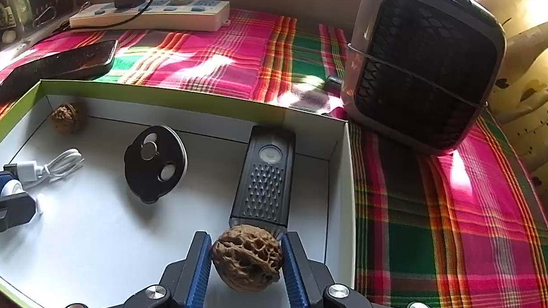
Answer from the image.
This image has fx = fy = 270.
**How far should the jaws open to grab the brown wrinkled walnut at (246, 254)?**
~28 millimeters

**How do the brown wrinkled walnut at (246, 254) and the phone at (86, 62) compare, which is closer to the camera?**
the brown wrinkled walnut

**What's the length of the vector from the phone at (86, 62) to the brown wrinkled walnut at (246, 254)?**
~263 millimeters

